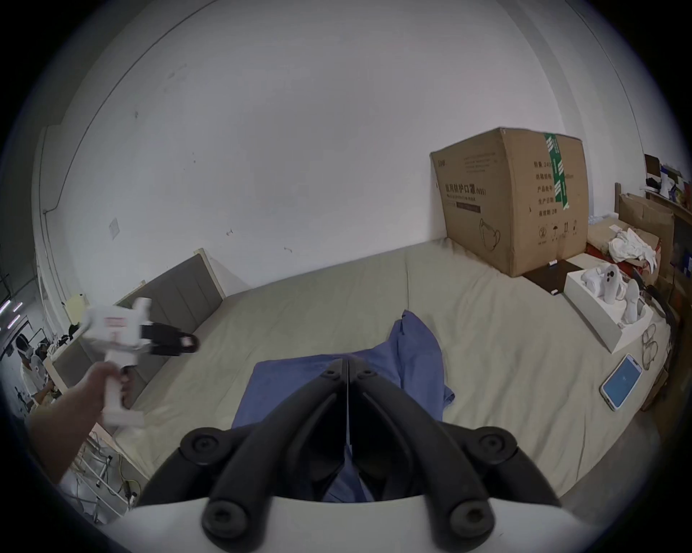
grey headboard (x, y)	column 179, row 296
